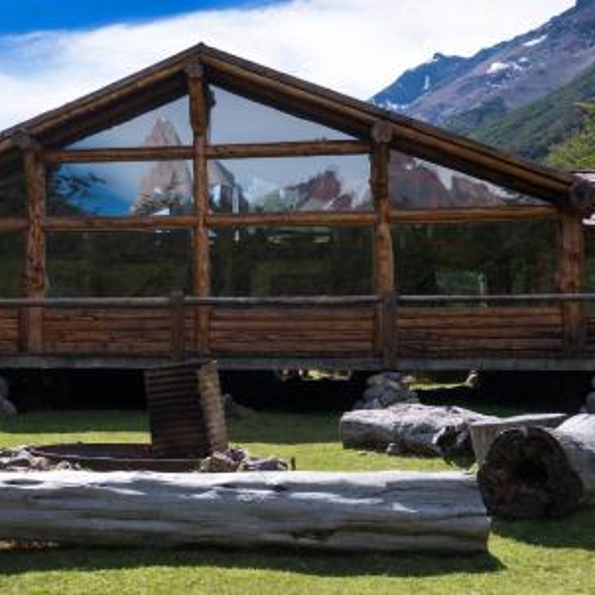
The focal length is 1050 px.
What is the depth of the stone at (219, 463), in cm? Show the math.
Endpoints: (199, 465), (239, 465)
True span ≈ 35.1 cm
Apparent span = 239 − 199 = 40 px
Distance = focal length × true span ÷ apparent span = 1050 × 35.1 ÷ 40 = 921.4 cm
